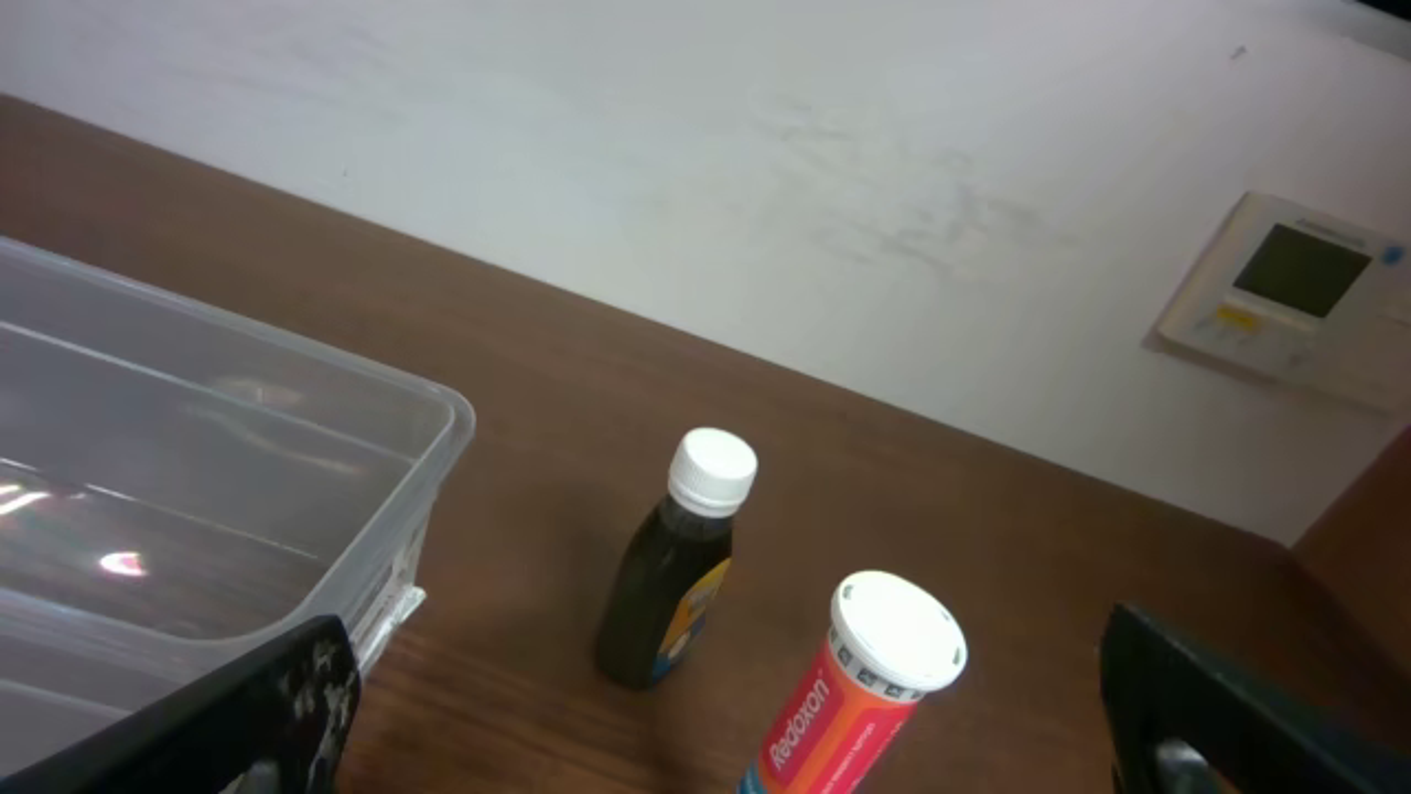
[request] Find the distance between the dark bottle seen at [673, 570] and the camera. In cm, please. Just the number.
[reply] 27
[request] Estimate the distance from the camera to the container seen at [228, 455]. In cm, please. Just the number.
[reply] 28
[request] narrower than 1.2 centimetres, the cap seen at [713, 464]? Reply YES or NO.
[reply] NO
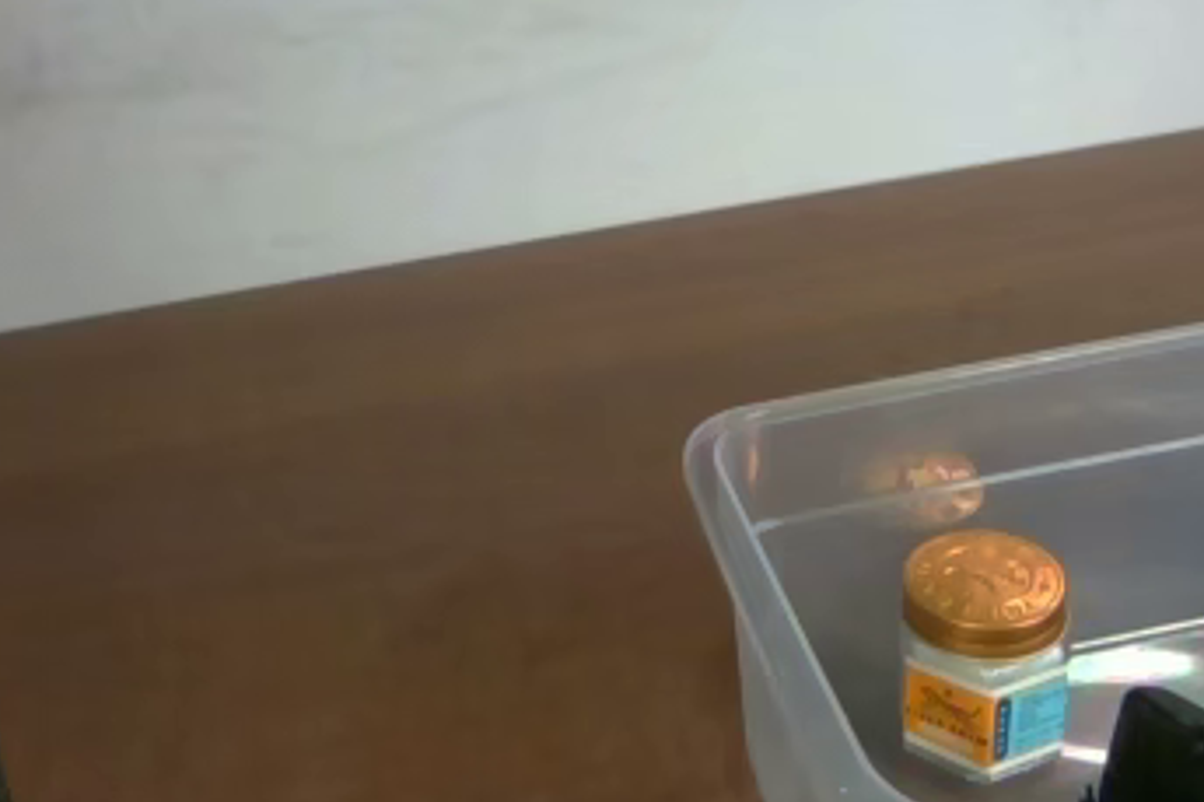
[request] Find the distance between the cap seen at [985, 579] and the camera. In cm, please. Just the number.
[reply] 28
